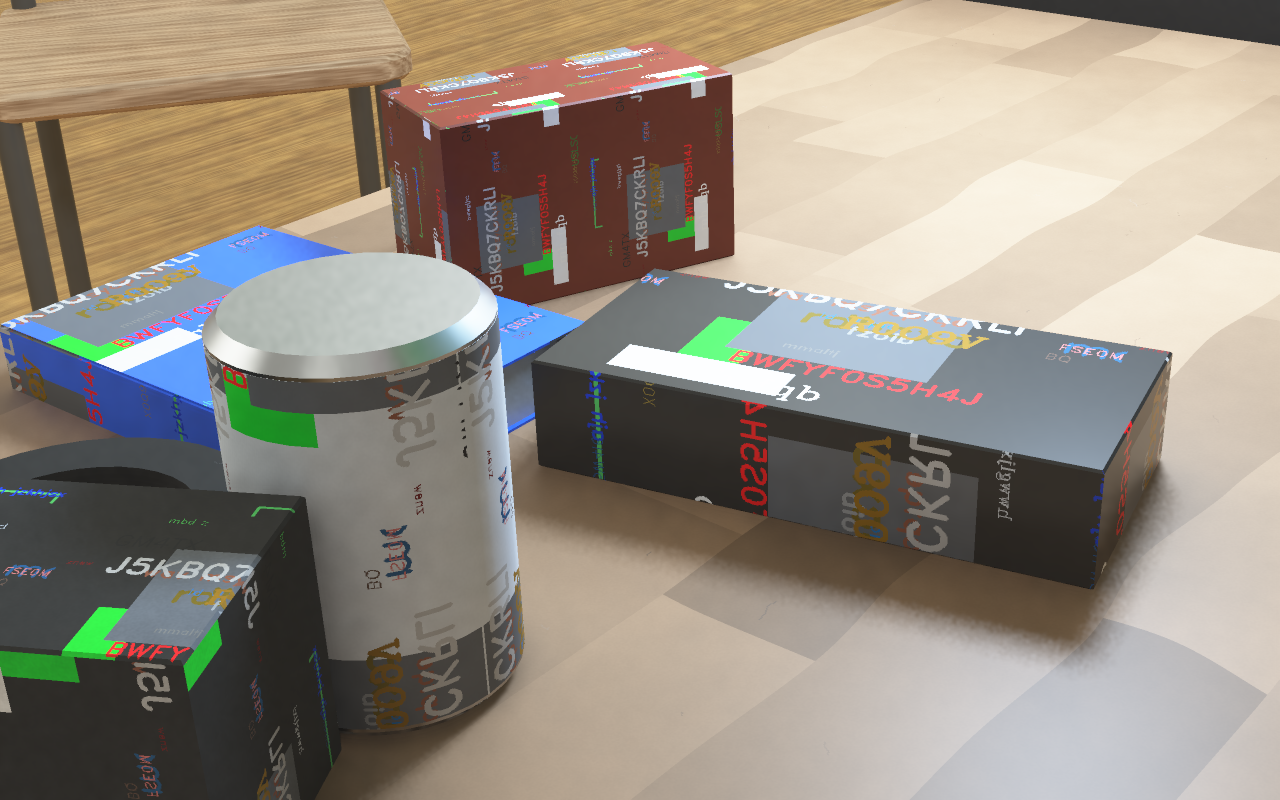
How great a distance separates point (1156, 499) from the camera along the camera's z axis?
21.29 inches

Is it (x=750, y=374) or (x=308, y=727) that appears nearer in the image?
(x=308, y=727)

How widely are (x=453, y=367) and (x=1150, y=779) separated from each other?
0.20 metres

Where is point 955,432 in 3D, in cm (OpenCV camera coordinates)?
(9.3, 1.0, 50.2)

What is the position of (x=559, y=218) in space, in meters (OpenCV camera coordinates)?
(-0.033, -0.074, 0.692)

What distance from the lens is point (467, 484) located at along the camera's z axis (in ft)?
1.39

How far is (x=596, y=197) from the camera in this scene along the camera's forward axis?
0.70 meters

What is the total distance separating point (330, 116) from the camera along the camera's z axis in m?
3.16

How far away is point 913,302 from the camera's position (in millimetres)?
689

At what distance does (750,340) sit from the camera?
56.6 centimetres

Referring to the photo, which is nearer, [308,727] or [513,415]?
[308,727]

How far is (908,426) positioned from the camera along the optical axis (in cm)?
50.6

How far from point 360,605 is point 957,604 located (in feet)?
0.57

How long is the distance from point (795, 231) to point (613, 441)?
0.792 ft

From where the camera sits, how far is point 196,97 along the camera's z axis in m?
1.71

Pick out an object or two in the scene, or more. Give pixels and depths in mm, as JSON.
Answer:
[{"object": "can", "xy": [382, 470], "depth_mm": 408}]

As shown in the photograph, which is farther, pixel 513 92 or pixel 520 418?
pixel 513 92

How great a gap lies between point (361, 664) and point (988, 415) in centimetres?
20.2
